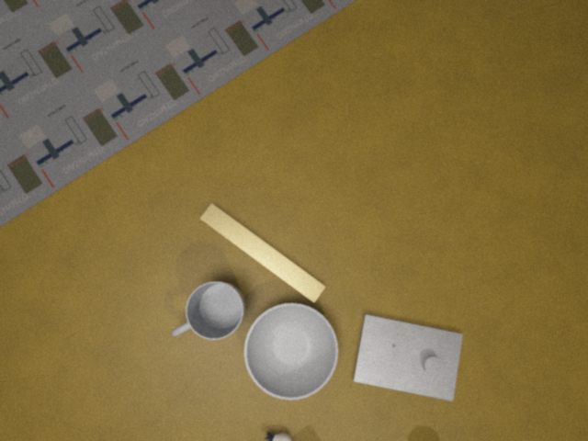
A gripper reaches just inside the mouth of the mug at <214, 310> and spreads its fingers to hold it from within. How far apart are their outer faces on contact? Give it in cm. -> 7.2
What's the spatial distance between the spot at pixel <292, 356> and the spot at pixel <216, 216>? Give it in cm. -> 23.6
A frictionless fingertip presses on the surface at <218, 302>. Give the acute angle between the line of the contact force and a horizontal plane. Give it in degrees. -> 90
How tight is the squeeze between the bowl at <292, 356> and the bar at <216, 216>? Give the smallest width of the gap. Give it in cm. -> 2.0
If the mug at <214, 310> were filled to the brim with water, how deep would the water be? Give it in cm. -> 7.2
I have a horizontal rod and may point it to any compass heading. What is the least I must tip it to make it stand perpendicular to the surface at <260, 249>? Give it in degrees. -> 90
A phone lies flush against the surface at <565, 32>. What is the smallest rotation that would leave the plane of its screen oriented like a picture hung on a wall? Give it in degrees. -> 90
